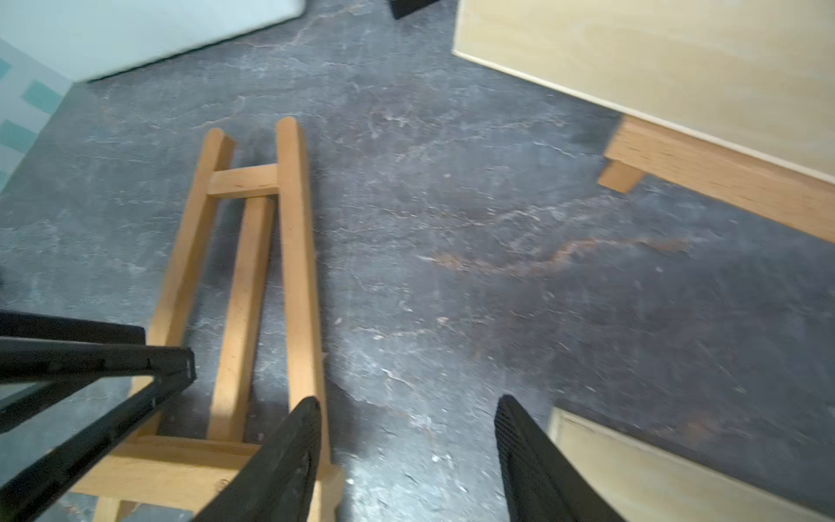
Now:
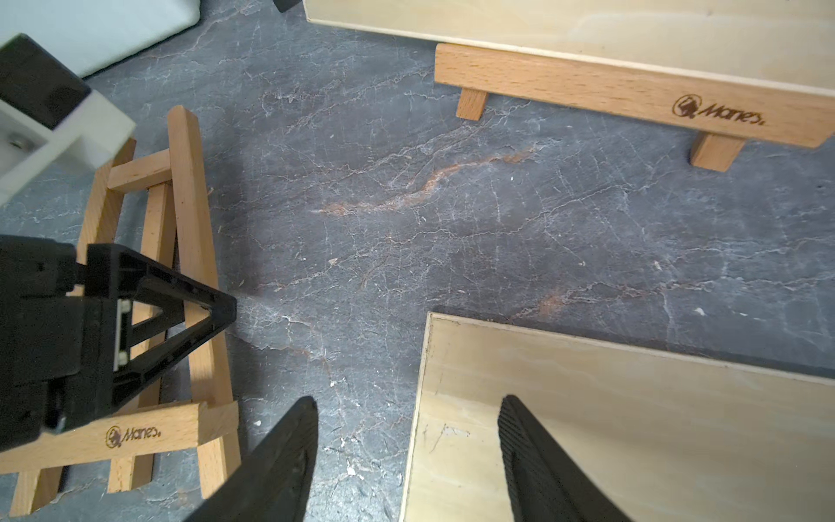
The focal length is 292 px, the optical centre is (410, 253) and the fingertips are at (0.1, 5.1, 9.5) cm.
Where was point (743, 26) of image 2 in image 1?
out of view
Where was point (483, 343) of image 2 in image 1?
[621, 461]
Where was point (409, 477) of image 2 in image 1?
out of view
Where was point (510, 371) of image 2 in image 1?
[653, 501]
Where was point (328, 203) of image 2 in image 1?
[439, 252]
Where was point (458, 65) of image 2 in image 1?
[645, 149]
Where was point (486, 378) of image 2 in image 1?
[624, 503]
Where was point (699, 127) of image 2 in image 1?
out of view
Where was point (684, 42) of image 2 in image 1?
out of view
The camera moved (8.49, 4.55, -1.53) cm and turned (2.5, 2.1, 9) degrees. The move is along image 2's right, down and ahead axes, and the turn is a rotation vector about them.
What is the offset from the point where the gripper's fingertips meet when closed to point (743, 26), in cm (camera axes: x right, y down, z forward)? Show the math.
Match in image 1: out of view, so can't triangulate
Estimated depth ≈ 13.6 cm
Right of the camera ≈ 15.6 cm
Down from the camera ≈ -9.9 cm
From the fingertips = (right, down, depth) − fingertips = (15.6, -9.9, 13.6) − (0.1, 5.1, 9.5) = (15.5, -15.0, 4.1) cm
Would the fingertips close on that exact spot? no
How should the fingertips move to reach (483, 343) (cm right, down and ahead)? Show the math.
Match in image 1: (621, 461)
Lens distortion: small
With the camera's turn undone = (621, 461) rotated by (-2.5, -2.1, -9) degrees = (642, 439)
Disparity in x = 642 − 483 = 159 px
Pixels from centre = 642 − 410 = 232 px
Depth = (focal length × move right − pixels from centre × move ahead) / disparity = (292 × 8.49 − 232 × (-1.53)) / 159 = (2479.08 − (-354.96)) / 159 = 2834.04 / 159 = 17.8 cm
Right of the camera ≈ 4.5 cm
Down from the camera ≈ 5.1 cm
From the fingertips = (right, down, depth) − fingertips = (4.5, 5.1, 17.8) − (0.1, 5.1, 9.5) = (4.4, 0.0, 8.3) cm
Would the fingertips close on that exact spot? no
